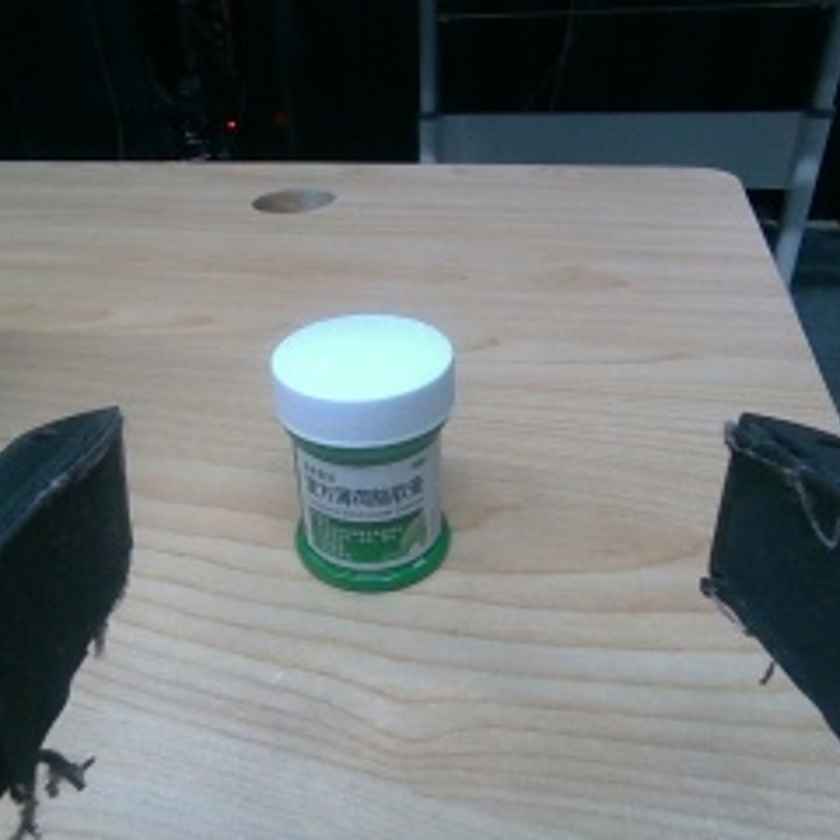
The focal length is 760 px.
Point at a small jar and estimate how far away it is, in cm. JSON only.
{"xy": [365, 365], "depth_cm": 16.5}
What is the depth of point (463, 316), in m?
0.31
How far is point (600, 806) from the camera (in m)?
0.13
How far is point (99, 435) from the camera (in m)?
0.09
